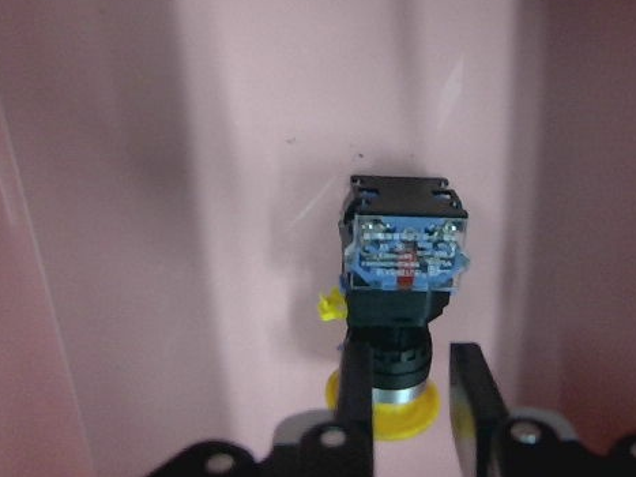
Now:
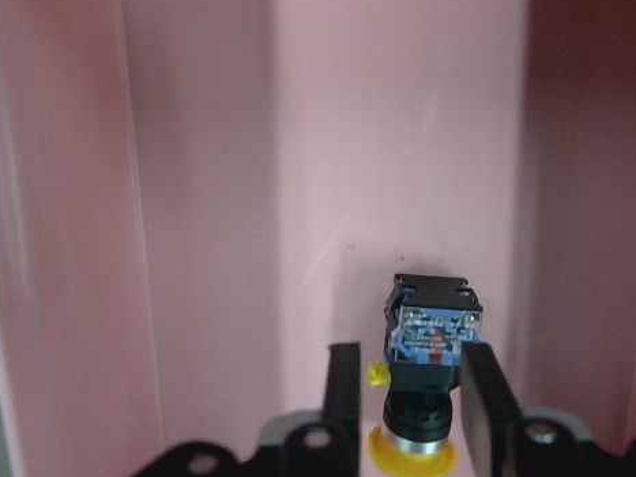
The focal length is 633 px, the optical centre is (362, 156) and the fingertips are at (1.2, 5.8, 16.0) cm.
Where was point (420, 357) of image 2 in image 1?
[384, 282]
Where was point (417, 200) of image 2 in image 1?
[376, 73]
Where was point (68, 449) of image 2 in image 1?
out of view
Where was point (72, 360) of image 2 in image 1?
out of view
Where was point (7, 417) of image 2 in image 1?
out of view
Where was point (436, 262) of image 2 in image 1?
[406, 158]
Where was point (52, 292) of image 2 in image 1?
out of view
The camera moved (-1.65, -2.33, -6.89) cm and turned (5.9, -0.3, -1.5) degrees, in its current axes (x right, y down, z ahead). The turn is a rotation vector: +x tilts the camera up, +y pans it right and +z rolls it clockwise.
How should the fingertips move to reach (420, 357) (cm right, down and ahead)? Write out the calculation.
In image 1: (384, 282)
Lens distortion: small
Without the rotation = (384, 282) rotated by (-5.9, 0.3, 1.5) degrees = (384, 352)
Shift in x = 384 - 420 = -36 px
Pixels from centre = 384 - 362 = 22 px
Depth = (focal length · move right - pixels from centre · move ahead) / shift = (633 · (-1.65) - 22 · (-6.89)) / (-36) = (-1044.45 - (-151.58)) / (-36) = -892.87 / (-36) = 24.8 cm
Right of the camera = (x - centre x) · depth / focal length = (420 - 362) · 24.8 / 633 = 2.3 cm
Down from the camera = (y - centre y) · depth / focal length = (357 - 156) · 24.8 / 633 = 7.9 cm
Offset = (right, down, depth) - fingertips = (2.3, 7.9, 24.8) - (1.2, 5.8, 16.0) = (1.1, 2.1, 8.8) cm
Between the fingers? no
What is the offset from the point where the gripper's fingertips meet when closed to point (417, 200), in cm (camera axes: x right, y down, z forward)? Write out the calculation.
In image 1: (376, 73)
Lens distortion: small
Without the rotation = (376, 73) rotated by (-5.9, 0.3, 1.5) degrees = (380, 139)
Shift in y = 139 - 200 = -61 px
Pixels from centre = 139 - 156 = -17 px
Depth = (focal length · move down - pixels from centre · move ahead) / shift = (633 · (-2.33) - (-17) · (-6.89)) / (-61) = (-1474.89 - 117.13) / (-61) = -1592.02 / (-61) = 26.1 cm
Right of the camera = (x - centre x) · depth / focal length = (417 - 362) · 26.1 / 633 = 2.3 cm
Down from the camera = (y - centre y) · depth / focal length = (200 - 156) · 26.1 / 633 = 1.8 cm
Offset = (right, down, depth) - fingertips = (2.3, 1.8, 26.1) - (1.2, 5.8, 16.0) = (1.1, -4.0, 10.1) cm
Between the fingers? no
